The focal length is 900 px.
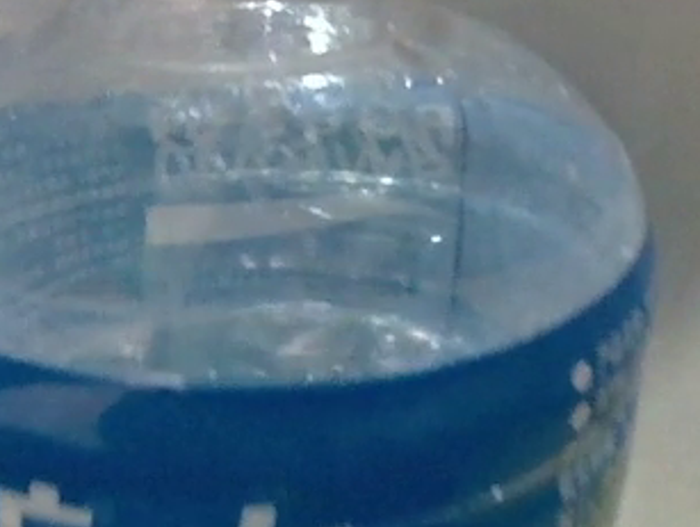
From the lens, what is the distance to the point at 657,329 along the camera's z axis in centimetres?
10.3

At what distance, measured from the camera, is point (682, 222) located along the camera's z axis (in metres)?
0.10

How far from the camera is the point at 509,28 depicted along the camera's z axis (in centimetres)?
9.3

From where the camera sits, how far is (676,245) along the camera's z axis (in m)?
0.10

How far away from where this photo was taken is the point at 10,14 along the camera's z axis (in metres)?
0.11

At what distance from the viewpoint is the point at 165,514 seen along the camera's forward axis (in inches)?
2.05

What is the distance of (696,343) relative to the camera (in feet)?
0.33
